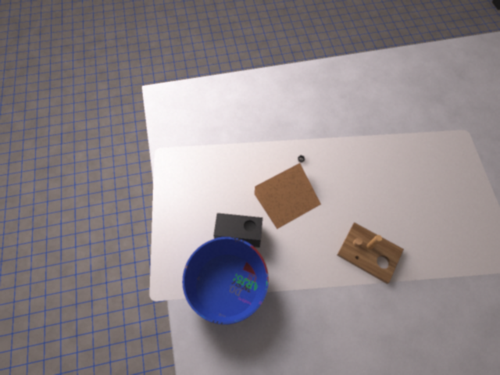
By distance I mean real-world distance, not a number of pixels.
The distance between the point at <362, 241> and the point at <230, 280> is 23.3 centimeters.
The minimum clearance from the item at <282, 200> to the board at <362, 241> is 6.6 centimeters.
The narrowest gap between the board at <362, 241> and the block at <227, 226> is 13.4 centimeters.
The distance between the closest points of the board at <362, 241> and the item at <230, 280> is 13.4 centimeters.
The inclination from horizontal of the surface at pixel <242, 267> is 0°.
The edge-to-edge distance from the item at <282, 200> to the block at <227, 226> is 2.0 centimeters.
